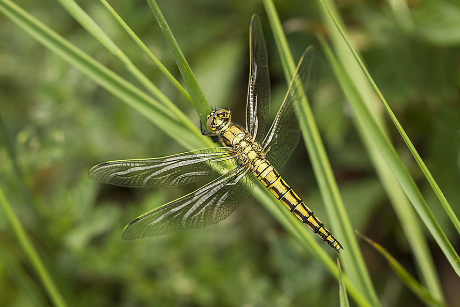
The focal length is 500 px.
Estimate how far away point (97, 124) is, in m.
0.18
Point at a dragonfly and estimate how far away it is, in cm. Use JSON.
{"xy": [225, 159], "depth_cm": 12.1}
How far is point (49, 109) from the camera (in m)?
0.17
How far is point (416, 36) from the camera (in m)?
0.18
